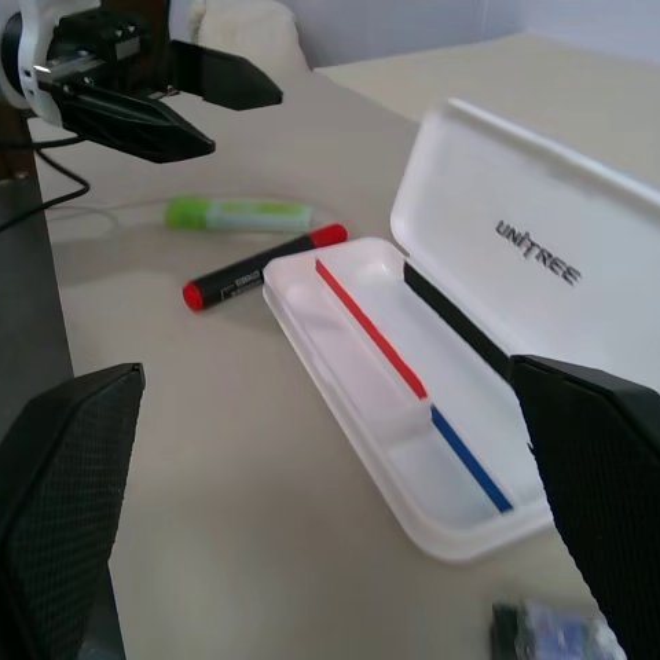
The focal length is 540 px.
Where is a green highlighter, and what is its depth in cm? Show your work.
Position in the image: (198, 213)
Edges: (165, 213), (311, 216)
Size in pixels = √((311 − 165)² + (216 − 213)²) = 146 px
Real size ≈ 10.7 cm
Depth = focal length × real size / size in pixels = 540 × 10.7 / 146 = 39.6 cm
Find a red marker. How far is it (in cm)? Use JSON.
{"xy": [241, 275], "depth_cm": 32.6}
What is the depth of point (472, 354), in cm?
27.2
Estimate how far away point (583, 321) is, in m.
0.223
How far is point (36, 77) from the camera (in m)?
0.259
